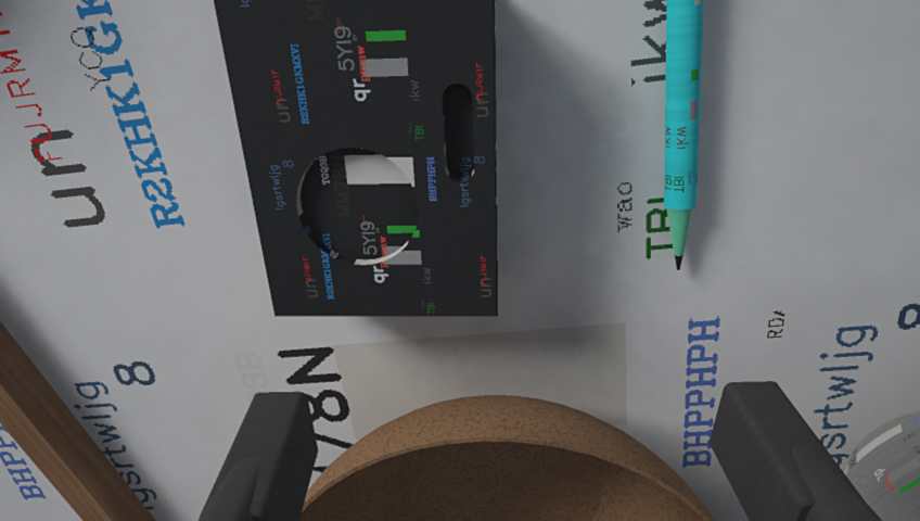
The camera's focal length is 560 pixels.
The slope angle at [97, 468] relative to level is 90 deg.
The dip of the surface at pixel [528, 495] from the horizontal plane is 0 deg.
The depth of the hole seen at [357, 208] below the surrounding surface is 0.4 cm.
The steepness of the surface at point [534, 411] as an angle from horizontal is 73 deg.
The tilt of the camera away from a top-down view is 24 deg.
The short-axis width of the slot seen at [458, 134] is 0.9 cm.
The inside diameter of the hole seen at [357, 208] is 3.8 cm.
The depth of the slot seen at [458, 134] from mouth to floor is 0.5 cm.
